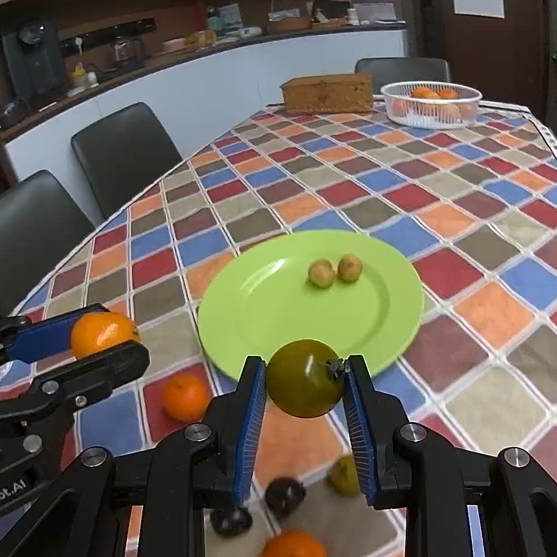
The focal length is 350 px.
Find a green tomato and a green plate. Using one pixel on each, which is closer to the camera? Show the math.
Green tomato: pixel (303, 389), depth ≈ 10.5 cm
Green plate: pixel (262, 304), depth ≈ 35.9 cm
Comparison: 10.5 < 35.9
Closer: green tomato
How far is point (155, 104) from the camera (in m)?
1.22
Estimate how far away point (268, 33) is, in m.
1.85
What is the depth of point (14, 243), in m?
0.68
